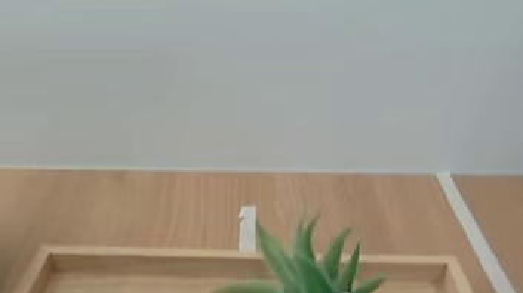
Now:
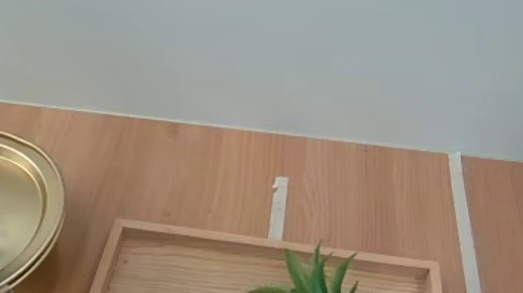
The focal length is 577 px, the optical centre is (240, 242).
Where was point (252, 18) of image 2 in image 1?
[197, 25]
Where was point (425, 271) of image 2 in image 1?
[442, 268]
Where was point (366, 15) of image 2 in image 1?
[321, 8]
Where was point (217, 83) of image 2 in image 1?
[165, 113]
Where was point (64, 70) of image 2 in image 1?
out of view
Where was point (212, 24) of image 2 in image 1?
[154, 37]
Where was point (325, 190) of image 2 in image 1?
[301, 214]
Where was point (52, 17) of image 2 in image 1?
out of view
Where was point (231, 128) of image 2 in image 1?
[187, 170]
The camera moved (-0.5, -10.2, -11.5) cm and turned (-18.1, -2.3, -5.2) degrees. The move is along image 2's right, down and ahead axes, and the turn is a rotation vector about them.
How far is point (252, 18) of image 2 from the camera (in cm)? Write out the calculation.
Same point in image 1: (197, 25)
Lens distortion: small
Without the rotation = (197, 25) rotated by (18.1, 2.3, 5.2) degrees = (247, -222)
Shift in y = -222 - 18 = -240 px
Pixels from centre = -222 - 242 = -464 px
Depth = (focal length * move down - pixels from centre * move ahead) / shift = (577 * (-10.2) - (-464) * (-11.5)) / (-240) = (-5885.4 - 5336) / (-240) = -11221.4 / (-240) = 46.8 cm
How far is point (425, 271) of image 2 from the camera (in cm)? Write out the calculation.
Same point in image 1: (442, 268)
Lens distortion: small
Without the rotation = (442, 268) rotated by (18.1, 2.3, 5.2) degrees = (481, 102)
Shift in y = 102 - 271 = -169 px
Pixels from centre = 102 - 242 = -140 px
Depth = (focal length * move down - pixels from centre * move ahead) / shift = (577 * (-10.2) - (-140) * (-11.5)) / (-169) = (-5885.4 - 1610) / (-169) = -7495.4 / (-169) = 44.4 cm
